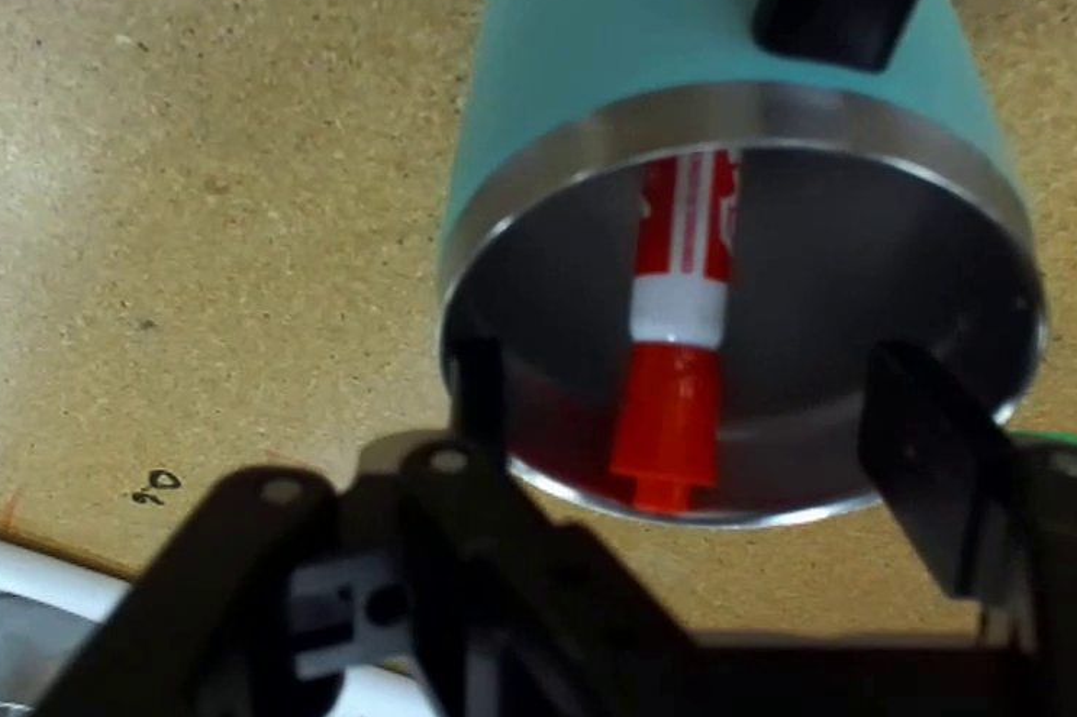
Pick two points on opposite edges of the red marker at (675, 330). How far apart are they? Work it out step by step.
True size ≈ 1.5 cm
Edges: (630, 327), (722, 334)
Size in pixels = sqrt((722 - 630)^2 + (334 - 327)^2) = 92 px
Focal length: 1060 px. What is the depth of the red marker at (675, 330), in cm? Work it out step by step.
Distance = focal length * true size / size in pixels = 1060 * 1.5 / 92 = 17.3 cm
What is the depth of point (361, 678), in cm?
50.9
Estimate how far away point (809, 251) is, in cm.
18.3
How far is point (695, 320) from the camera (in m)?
0.168
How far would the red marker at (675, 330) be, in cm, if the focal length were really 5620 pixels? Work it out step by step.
Distance = focal length * true size / size in pixels = 5620 * 1.5 / 92 = 91.6 cm
